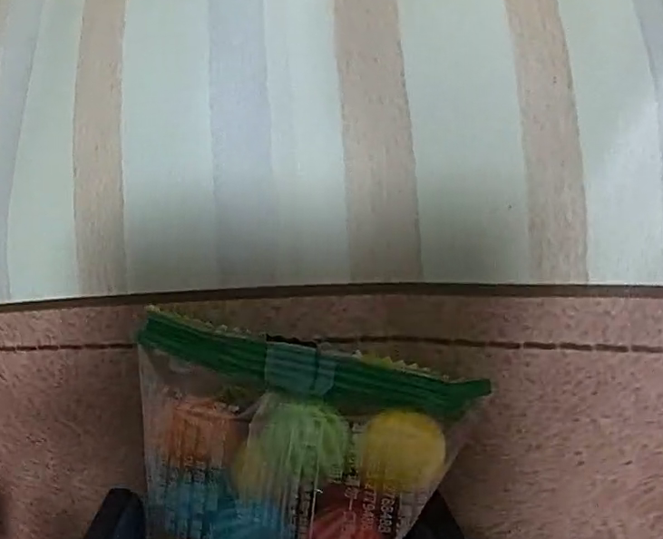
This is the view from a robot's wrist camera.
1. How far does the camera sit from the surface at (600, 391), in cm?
11.2 cm
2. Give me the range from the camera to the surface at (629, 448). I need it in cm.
10.9 cm
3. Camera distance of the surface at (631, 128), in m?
0.110 m
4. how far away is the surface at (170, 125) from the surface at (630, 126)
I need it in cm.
10.5 cm
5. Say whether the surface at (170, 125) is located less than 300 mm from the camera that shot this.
Yes
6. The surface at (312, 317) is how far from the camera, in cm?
12.2 cm
